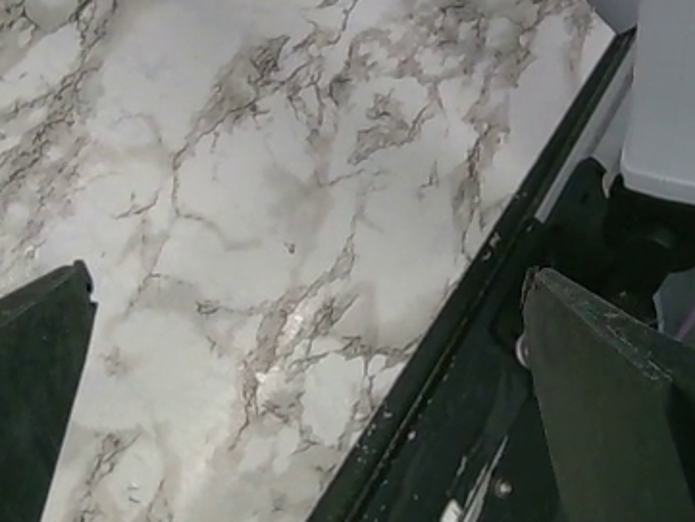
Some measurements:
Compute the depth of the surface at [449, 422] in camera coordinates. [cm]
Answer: That's 50.8 cm.
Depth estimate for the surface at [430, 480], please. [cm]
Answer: Estimated at 49.0 cm.
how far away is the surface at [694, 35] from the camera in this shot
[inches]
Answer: Depth: 14.6 in.
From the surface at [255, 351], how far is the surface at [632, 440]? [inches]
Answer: My estimate is 14.6 in.
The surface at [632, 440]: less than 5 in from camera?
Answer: yes
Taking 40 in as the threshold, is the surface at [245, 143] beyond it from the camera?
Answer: no
